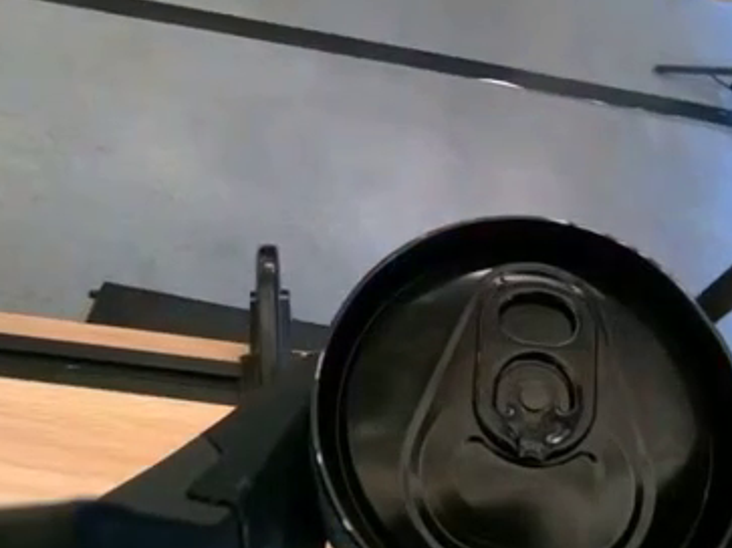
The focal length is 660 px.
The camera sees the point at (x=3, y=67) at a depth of 1477 millimetres.
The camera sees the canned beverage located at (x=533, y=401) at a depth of 76 millimetres.
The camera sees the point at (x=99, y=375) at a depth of 261 millimetres.
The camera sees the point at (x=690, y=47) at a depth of 1835 millimetres.
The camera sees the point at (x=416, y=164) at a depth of 1473 millimetres.
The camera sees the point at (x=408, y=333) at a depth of 83 millimetres.
